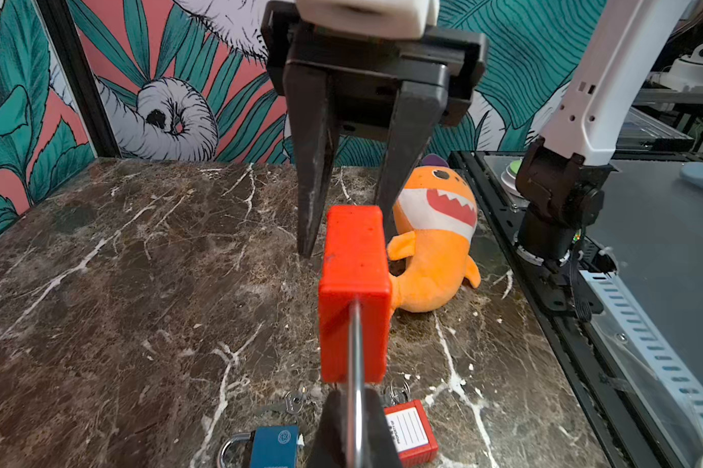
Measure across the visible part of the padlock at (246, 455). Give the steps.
True size ~ 6.3 cm
Endpoints: (217, 457), (296, 454)
Size in the image = sqrt((296 - 217)**2 + (457 - 454)**2) = 79 px
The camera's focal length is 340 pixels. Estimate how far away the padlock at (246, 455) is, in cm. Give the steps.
Depth = focal length * true size / size in the image = 340 * 6.3 / 79 = 27.1 cm
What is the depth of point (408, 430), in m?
0.276
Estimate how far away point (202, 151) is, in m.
0.735
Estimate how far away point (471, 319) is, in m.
0.391
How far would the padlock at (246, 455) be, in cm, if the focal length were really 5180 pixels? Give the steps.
Depth = focal length * true size / size in the image = 5180 * 6.3 / 79 = 413.1 cm
